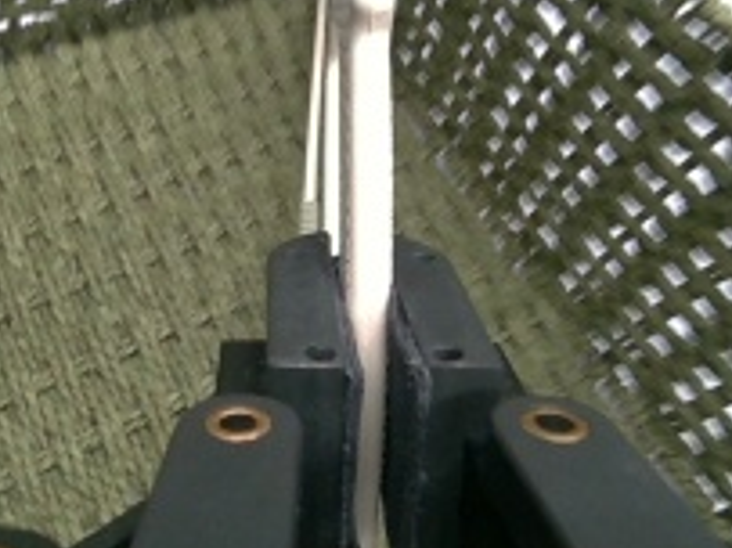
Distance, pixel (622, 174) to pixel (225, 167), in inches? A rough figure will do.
5 in

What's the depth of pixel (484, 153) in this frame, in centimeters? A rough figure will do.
28 cm

